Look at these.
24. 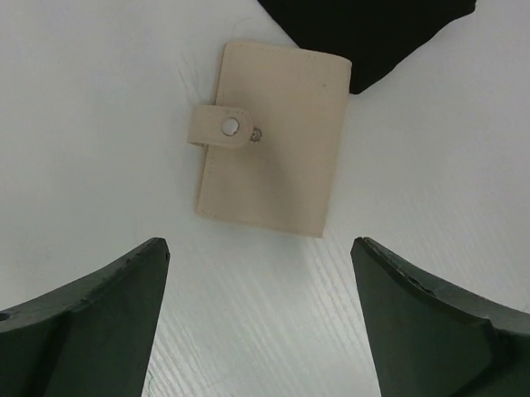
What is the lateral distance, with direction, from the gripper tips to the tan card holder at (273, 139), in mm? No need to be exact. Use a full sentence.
The side offset from the fingertips to the tan card holder at (273, 139) works out to 8 millimetres to the right.
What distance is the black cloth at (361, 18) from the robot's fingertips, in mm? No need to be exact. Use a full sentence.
The gap between the jaw tips and the black cloth at (361, 18) is about 162 millimetres.
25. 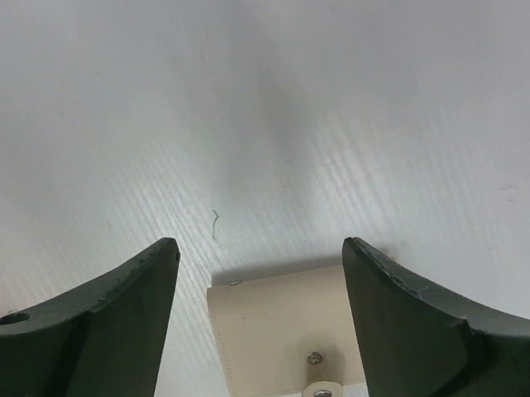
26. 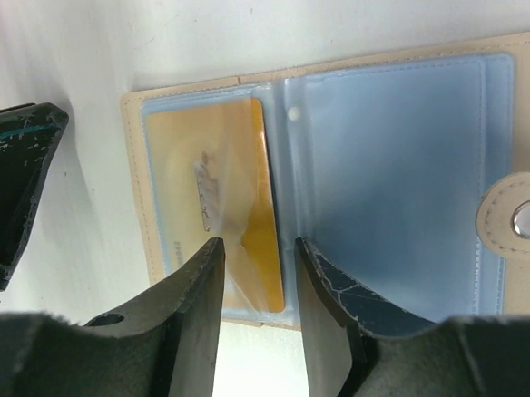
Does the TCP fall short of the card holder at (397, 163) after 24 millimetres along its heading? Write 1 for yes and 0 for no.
0
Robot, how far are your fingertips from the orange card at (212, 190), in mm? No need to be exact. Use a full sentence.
The gap between the jaw tips and the orange card at (212, 190) is about 31 millimetres.
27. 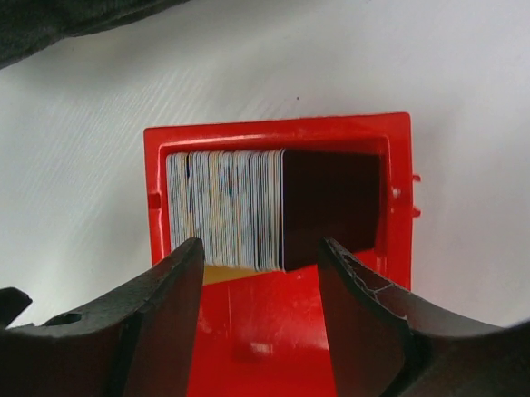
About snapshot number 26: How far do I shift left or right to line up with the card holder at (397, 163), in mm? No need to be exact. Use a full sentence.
The left/right displacement of the card holder at (397, 163) relative to the tool tip is 46 millimetres to the right.
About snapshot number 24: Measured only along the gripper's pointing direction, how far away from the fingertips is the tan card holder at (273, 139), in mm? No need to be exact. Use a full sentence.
Counting only the direction the gripper points, the tan card holder at (273, 139) is ahead of the jaw tips by 88 millimetres.
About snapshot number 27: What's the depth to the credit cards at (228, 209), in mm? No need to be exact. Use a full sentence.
The depth of the credit cards at (228, 209) is 175 millimetres.
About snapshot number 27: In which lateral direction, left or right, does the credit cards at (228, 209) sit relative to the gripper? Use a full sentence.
Relative to the end effector, the credit cards at (228, 209) falls on the left.
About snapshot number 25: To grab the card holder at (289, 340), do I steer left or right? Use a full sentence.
The side of the gripper that the card holder at (289, 340) is on is the right.
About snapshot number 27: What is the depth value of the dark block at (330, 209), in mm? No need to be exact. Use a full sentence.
The dark block at (330, 209) appears at a camera distance of 168 millimetres.
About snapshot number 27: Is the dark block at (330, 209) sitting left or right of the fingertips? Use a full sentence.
The dark block at (330, 209) lies to the gripper's right.
